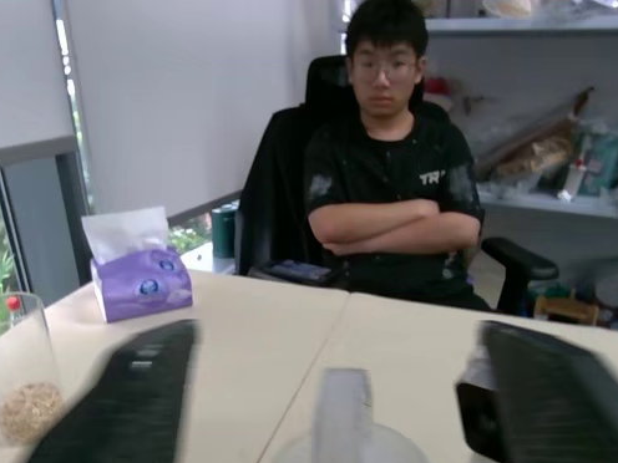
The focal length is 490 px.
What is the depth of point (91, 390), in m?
0.074
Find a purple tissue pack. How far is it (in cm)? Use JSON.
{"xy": [143, 283], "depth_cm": 63.2}
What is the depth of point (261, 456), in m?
0.425
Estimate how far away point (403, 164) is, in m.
1.122
